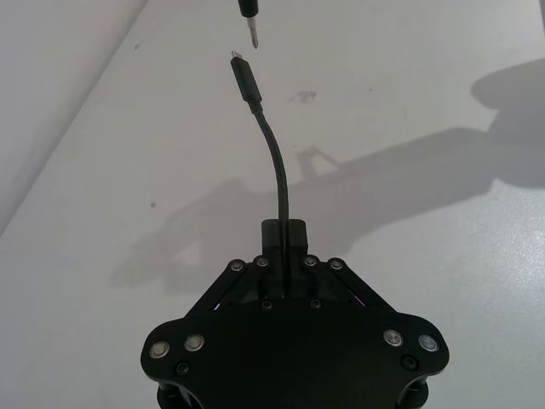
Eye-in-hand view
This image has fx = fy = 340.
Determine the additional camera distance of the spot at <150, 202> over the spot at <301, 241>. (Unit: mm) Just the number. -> 180
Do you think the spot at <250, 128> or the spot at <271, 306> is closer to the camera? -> spot at <271, 306>
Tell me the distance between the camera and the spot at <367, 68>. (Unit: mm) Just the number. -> 362
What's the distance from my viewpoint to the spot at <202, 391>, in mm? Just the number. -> 90
